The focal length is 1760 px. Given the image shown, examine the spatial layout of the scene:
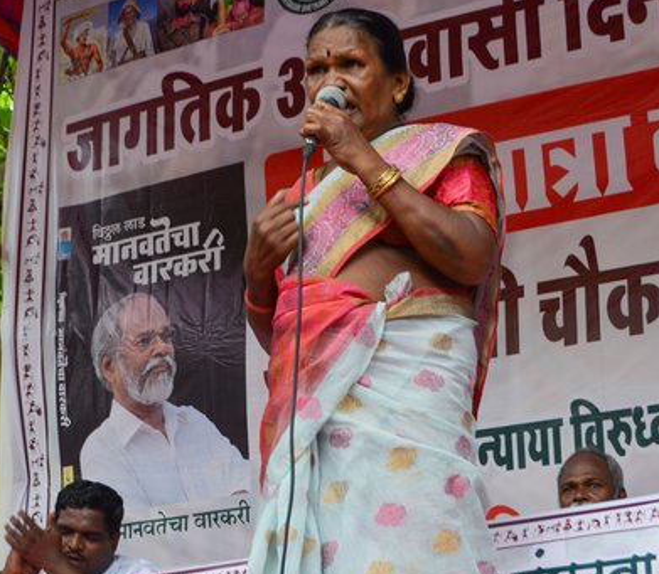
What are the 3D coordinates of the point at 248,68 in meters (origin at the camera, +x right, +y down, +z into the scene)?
(-0.28, -0.76, 6.07)

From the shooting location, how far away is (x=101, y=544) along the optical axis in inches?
221

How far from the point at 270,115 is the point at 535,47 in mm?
1000

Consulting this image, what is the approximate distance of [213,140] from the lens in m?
6.11

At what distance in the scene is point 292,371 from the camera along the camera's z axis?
3.18 meters

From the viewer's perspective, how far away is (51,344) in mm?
6259

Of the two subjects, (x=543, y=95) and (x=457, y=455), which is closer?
(x=457, y=455)

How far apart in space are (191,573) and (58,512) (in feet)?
6.16

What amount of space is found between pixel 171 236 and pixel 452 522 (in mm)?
3217

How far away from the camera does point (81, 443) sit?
20.0 ft

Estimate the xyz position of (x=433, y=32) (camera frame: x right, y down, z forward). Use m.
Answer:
(0.34, -0.83, 5.68)

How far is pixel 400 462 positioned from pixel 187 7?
11.4 feet

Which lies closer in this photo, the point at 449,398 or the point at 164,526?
the point at 449,398

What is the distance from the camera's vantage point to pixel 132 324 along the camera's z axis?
6132 millimetres

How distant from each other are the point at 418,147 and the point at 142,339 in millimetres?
2896

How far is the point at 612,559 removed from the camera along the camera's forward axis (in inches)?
132

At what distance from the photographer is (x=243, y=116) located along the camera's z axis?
19.8ft

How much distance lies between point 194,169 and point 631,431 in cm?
191

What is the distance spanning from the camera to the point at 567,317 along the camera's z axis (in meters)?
5.27

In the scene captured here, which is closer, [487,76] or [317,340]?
[317,340]

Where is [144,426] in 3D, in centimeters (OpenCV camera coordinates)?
(-63, 48, 600)
